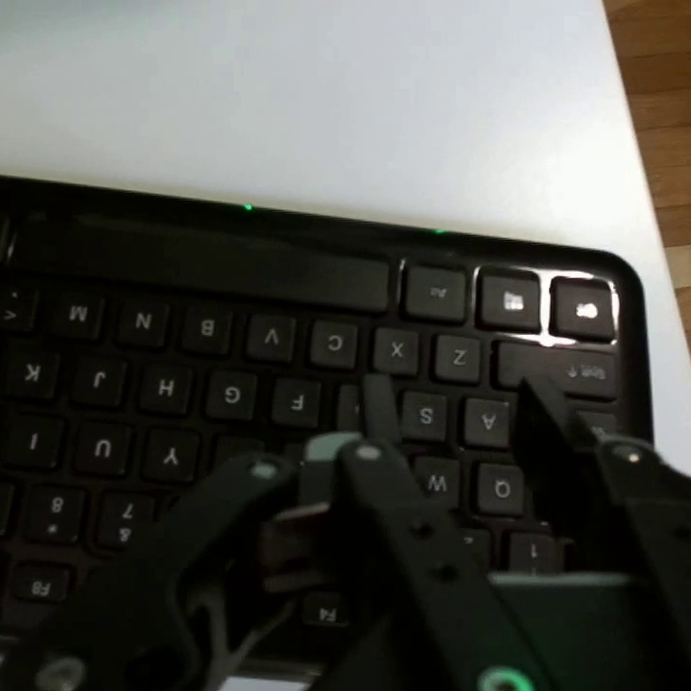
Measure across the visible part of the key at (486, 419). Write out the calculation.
Physical size ≈ 1.4 cm
Edge pixels: (484, 448), (488, 399)
Size in pixels = √((488 - 484)² + (448 - 399)²) = 49 px
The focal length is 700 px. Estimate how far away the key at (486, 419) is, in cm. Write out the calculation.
Depth = focal length · physical size / size in pixels = 700 · 1.4 / 49 = 20.0 cm
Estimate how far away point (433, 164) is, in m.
0.24
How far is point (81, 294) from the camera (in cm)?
20.7
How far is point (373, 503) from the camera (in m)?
0.10
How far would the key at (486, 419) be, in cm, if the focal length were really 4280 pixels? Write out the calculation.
Depth = focal length · physical size / size in pixels = 4280 · 1.4 / 49 = 122.3 cm
